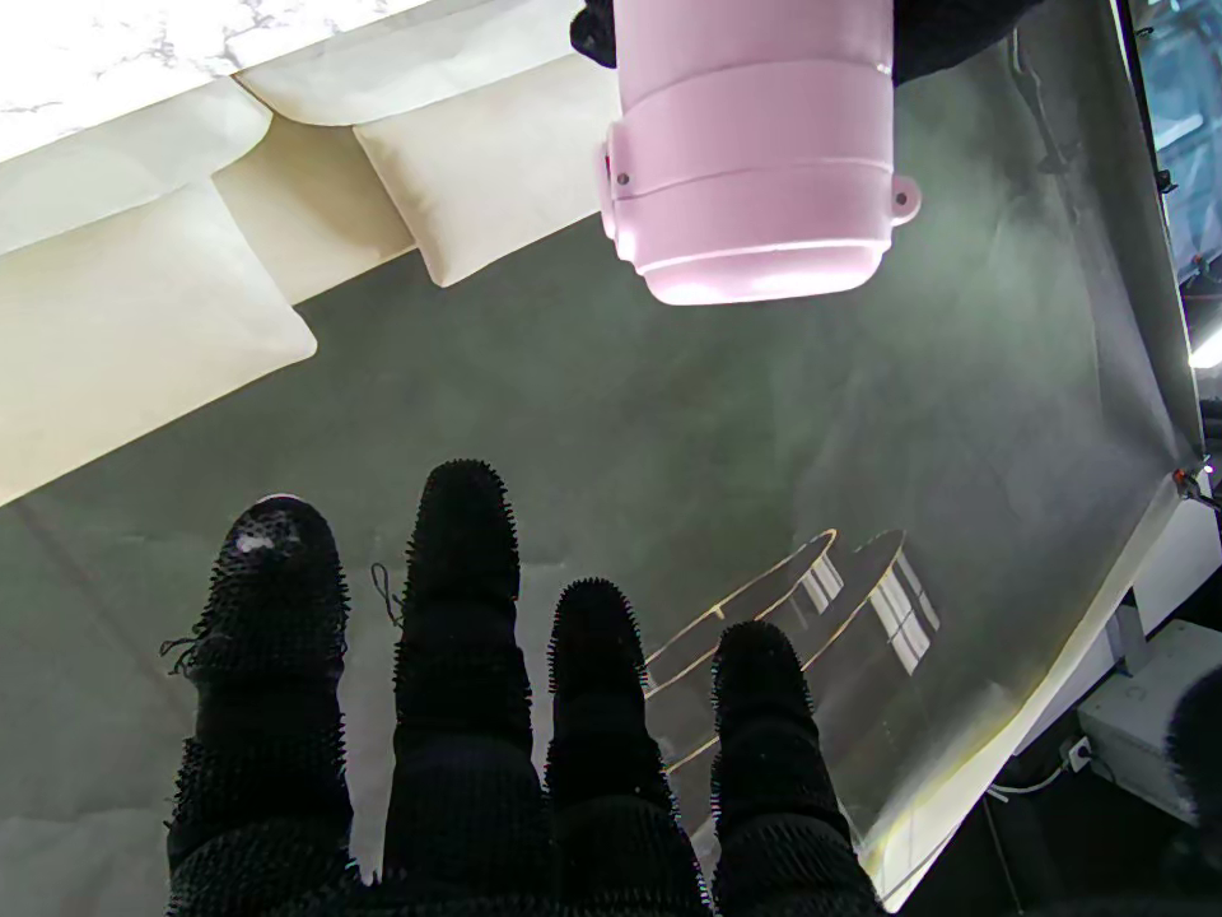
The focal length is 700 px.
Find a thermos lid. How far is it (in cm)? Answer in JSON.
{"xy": [755, 191], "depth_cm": 15.4}
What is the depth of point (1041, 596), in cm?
104.5
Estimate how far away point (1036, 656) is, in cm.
102.7
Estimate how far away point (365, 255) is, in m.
0.599
